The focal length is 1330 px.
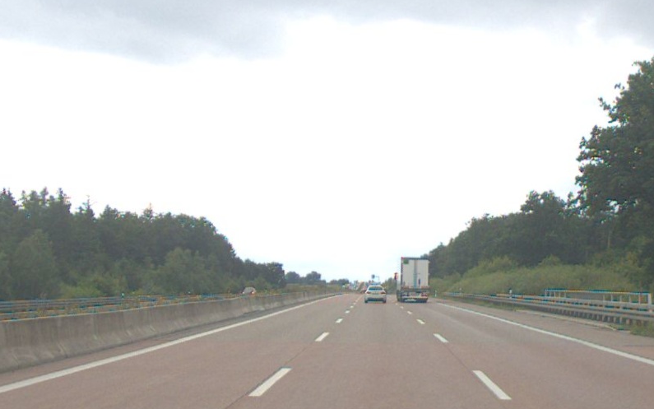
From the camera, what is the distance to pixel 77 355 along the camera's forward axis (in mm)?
27778

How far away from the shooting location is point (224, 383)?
2050 cm

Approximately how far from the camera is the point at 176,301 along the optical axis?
156 feet

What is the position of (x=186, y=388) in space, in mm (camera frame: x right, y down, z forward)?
(-2044, 2557, 19435)

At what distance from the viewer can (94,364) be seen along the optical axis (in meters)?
25.1

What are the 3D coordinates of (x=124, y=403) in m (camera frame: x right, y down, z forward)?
(-2.57, 2.42, 17.03)

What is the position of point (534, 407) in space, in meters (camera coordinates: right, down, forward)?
(2.65, 2.47, 16.77)

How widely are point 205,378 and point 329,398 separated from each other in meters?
4.00

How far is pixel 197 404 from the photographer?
17.0 metres

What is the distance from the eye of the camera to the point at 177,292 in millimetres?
47489

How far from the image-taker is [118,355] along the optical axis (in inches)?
1089

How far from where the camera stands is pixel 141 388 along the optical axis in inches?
770

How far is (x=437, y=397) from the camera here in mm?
18188
